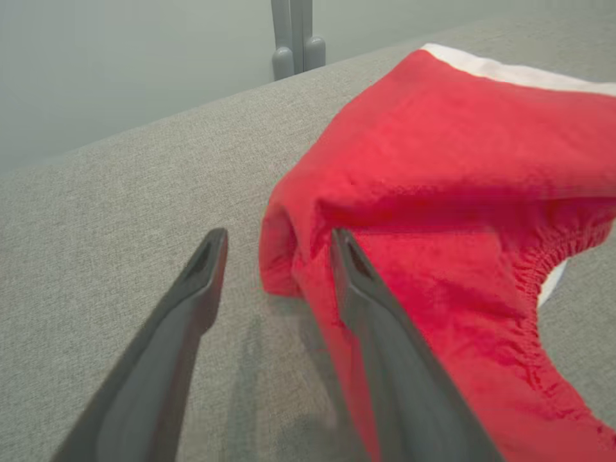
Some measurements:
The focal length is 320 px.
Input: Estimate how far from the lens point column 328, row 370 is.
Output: 162 mm
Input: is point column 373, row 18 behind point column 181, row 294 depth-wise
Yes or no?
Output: yes
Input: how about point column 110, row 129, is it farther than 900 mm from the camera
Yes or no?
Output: no
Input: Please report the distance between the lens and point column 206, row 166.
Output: 237 mm
